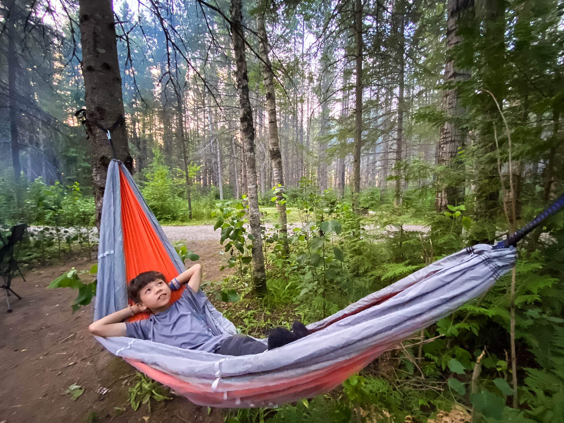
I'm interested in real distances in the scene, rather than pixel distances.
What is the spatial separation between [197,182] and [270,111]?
8.99 m

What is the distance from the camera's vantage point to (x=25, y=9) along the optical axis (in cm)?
292

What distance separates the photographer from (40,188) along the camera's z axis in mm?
4312

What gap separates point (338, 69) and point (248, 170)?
4310 mm

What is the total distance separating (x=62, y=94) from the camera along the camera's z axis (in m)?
5.93

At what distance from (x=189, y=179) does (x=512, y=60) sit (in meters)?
9.35

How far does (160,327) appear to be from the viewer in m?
1.36

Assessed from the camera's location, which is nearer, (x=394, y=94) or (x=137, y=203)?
(x=137, y=203)

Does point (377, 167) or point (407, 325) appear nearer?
point (407, 325)

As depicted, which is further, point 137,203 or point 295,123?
point 295,123

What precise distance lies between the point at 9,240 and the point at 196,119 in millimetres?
11736

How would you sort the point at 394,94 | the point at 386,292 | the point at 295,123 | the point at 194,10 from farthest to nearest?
the point at 295,123, the point at 394,94, the point at 194,10, the point at 386,292

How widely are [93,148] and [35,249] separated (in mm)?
4070

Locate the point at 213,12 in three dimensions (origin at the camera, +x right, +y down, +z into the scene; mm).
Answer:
(-1181, -3439, 3781)

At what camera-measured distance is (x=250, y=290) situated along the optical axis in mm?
2365

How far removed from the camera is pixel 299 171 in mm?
17750

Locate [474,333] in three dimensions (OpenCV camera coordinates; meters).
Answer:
(1.19, 0.76, 1.36)

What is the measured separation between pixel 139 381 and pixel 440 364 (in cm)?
187

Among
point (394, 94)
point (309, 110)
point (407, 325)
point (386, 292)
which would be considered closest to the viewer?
point (407, 325)

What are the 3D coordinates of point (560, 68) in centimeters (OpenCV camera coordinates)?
(141, -73, 111)

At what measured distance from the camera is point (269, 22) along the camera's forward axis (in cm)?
277

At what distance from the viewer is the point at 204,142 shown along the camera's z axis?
10.6m

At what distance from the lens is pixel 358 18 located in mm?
3340
